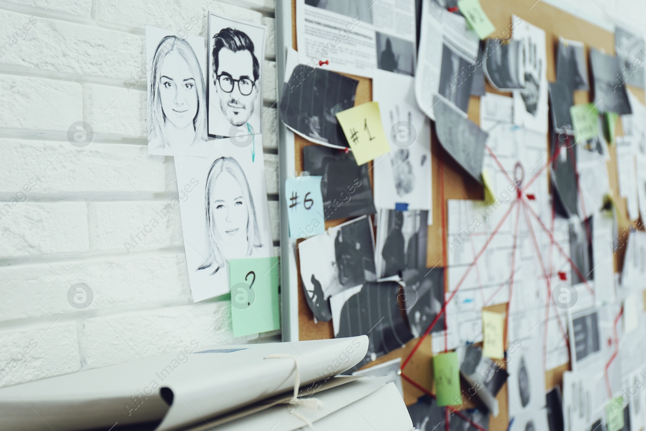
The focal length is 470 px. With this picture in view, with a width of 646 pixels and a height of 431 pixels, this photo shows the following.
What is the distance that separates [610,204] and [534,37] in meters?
0.55

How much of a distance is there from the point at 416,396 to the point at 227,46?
688 mm

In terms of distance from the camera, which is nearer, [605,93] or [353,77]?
[353,77]

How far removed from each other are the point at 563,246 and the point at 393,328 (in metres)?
0.65

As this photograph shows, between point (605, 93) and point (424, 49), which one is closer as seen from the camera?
point (424, 49)

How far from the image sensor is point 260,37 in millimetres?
700

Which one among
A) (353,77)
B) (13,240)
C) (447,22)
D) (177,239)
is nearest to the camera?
(13,240)

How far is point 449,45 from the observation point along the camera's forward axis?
0.96 metres

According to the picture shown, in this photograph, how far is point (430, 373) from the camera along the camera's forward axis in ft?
2.98

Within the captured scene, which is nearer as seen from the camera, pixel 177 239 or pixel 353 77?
pixel 177 239

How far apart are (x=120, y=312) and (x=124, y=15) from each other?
36 centimetres

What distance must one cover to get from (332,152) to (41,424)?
20.6 inches

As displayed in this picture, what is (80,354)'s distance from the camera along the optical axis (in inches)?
21.5

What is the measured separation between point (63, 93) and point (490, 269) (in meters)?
0.87

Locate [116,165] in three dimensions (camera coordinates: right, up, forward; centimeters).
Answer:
(-25, 6, 57)

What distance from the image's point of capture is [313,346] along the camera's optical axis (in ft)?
1.67

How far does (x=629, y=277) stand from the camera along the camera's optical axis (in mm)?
1450

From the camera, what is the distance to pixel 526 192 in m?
1.12

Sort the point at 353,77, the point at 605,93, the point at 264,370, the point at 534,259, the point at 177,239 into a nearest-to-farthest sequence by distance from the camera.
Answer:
the point at 264,370 → the point at 177,239 → the point at 353,77 → the point at 534,259 → the point at 605,93

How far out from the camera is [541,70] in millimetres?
1179

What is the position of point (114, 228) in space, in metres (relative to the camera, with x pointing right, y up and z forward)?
(-0.25, -0.02, 0.57)

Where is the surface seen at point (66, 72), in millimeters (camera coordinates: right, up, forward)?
(-293, 163, 541)

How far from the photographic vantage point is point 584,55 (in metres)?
1.32
